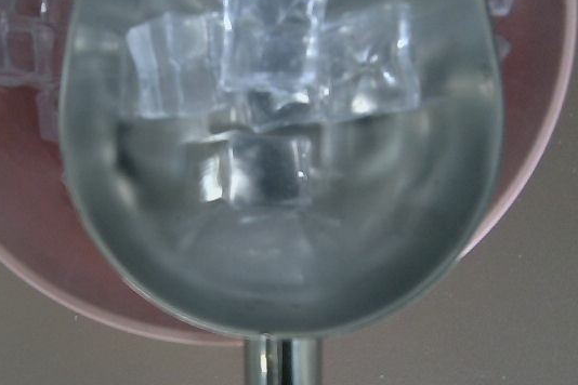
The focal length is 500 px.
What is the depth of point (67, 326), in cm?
23.9
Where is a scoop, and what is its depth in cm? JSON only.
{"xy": [278, 277], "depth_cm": 12.3}
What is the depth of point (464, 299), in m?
0.23
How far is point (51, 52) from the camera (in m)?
0.18
